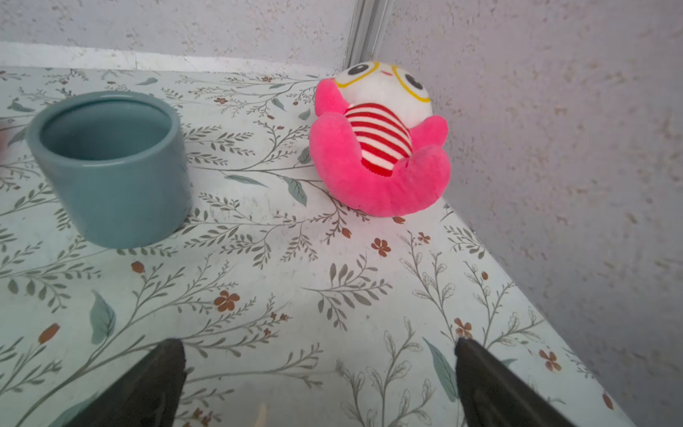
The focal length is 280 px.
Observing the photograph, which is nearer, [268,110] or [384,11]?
[268,110]

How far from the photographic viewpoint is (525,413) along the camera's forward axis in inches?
2.80

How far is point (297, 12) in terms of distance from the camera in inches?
16.28

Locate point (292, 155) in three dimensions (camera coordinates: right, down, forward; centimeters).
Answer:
(-5.3, -5.8, 29.7)

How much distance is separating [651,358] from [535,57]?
24.9 centimetres

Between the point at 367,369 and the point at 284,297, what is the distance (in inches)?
2.60

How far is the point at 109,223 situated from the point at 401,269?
0.206 metres

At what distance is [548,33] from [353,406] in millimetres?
324

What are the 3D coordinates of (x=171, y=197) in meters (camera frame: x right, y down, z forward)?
(-0.114, -0.010, 0.181)

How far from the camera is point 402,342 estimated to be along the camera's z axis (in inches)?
7.76

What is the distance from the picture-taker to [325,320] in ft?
0.633

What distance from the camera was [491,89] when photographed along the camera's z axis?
1.030ft

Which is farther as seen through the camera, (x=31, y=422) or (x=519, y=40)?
(x=519, y=40)

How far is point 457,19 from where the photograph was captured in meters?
0.333

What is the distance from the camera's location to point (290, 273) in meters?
0.208

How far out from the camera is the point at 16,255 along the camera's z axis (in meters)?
0.167

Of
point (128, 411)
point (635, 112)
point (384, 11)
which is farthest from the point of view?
point (384, 11)

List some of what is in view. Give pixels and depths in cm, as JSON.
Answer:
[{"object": "blue cup", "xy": [112, 176], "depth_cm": 14.3}, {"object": "pink plush toy", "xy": [379, 153], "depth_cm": 22.9}]
